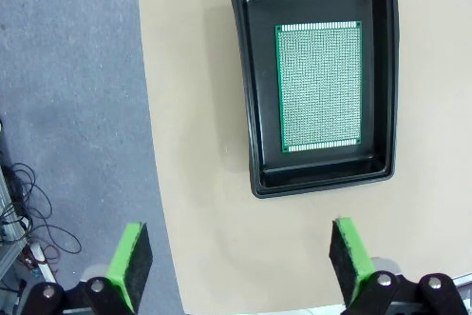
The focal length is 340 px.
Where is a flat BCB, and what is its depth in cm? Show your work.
Pixel: (319, 86)
Endpoints: (318, 23), (323, 148)
Apparent span = sqrt((323 - 318)^2 + (148 - 23)^2) = 125 px
Real span: about 11.8 cm
Distance = focal length * real span / apparent span = 340 * 11.8 / 125 = 32.1 cm
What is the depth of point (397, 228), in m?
0.369
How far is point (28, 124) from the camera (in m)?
1.227
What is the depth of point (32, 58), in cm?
114.0
